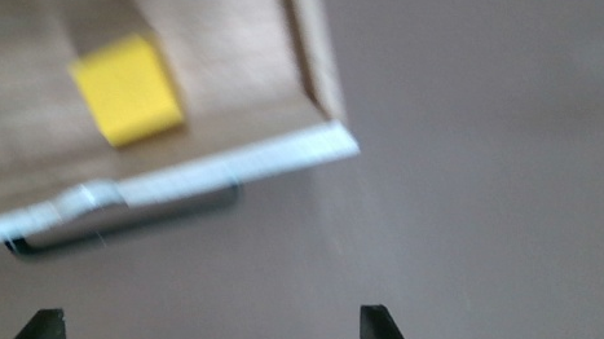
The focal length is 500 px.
### The yellow cube - right of the hand or not? (yes/no)
no

### Give the along-axis distance from the fingertip plane to the handle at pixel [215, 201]. Report lengths in metres.
Close to 0.299 m.

### Is the gripper going to be short of the yellow cube even after moving 0.1 m in the direction it points? (yes/no)
yes

